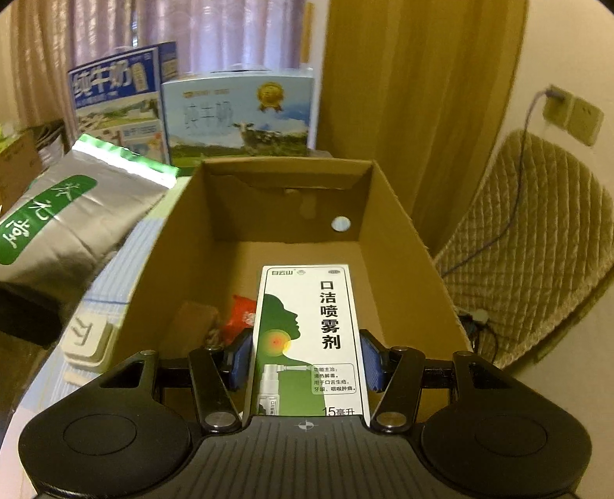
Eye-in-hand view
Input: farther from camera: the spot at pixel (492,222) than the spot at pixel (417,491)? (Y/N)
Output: Y.
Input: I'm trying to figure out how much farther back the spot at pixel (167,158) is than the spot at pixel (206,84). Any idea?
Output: 0.090 m.
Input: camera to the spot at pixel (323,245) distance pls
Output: 0.413 m.
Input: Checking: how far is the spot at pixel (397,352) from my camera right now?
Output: 0.097 m.
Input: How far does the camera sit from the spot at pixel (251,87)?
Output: 0.442 m.
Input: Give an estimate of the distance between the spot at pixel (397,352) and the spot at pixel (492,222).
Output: 0.670 m.
